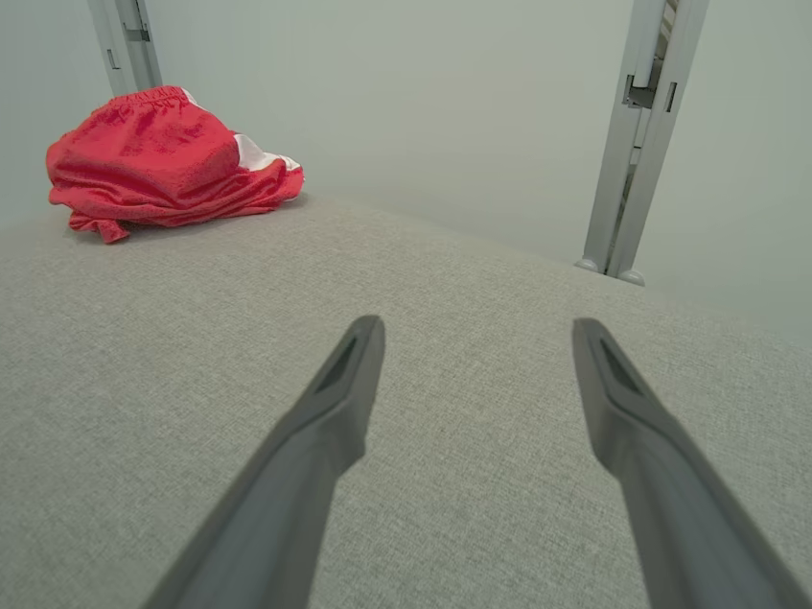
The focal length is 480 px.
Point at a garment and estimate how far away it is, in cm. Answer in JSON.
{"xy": [151, 165], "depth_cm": 40.2}
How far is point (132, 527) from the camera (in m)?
0.204
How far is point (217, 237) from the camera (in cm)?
42.8
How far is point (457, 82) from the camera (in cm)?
70.1
